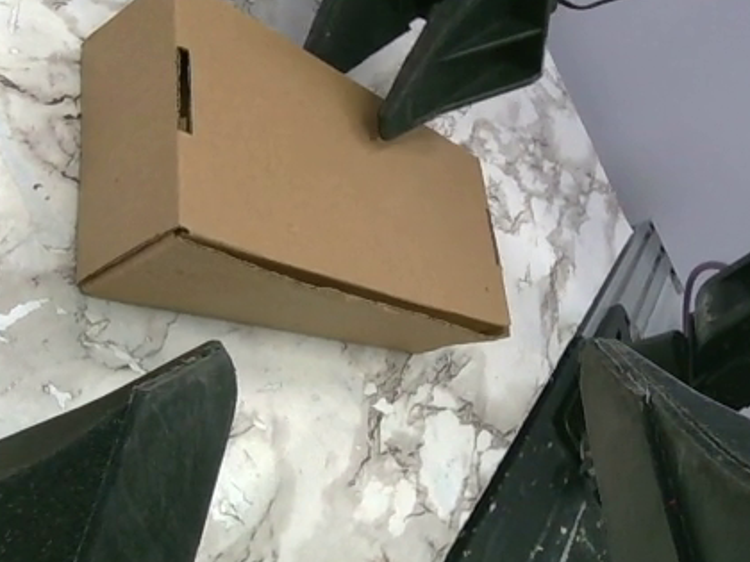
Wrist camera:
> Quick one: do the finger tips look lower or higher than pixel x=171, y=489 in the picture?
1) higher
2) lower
1
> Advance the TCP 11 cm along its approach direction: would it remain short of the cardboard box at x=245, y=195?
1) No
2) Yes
1
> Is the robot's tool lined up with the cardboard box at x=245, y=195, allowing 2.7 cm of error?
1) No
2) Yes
1
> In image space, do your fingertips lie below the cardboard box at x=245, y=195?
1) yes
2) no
1
